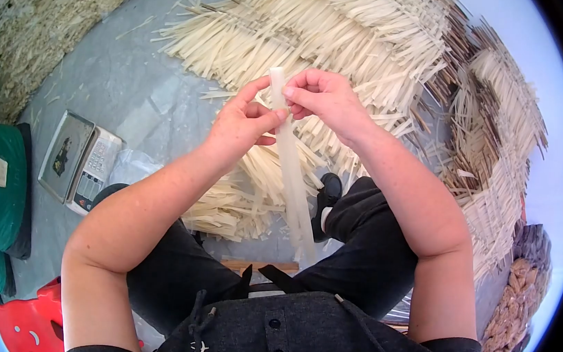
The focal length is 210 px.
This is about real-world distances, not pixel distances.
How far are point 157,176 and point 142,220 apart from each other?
5.4cm

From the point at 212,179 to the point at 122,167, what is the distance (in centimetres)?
53.0

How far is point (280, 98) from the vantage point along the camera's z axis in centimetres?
27.7

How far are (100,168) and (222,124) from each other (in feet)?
2.191

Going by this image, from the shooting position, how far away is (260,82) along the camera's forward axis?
264 mm

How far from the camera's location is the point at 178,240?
1.018 feet

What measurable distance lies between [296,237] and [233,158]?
0.167m

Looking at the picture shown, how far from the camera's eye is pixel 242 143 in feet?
0.771

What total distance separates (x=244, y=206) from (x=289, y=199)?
388 mm

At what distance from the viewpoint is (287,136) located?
294mm

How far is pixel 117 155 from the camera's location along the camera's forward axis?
1.761ft

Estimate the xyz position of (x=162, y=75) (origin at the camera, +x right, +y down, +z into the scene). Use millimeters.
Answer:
(-489, -427, 711)

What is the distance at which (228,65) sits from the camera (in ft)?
2.388

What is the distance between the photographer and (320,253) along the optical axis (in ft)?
2.430

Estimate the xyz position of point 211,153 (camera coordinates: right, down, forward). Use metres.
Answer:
(-0.078, -0.025, 0.227)

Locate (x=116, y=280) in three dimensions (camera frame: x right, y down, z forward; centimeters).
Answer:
(-19.2, 12.7, 17.1)

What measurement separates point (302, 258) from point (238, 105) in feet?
2.048

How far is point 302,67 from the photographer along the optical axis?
2.568ft
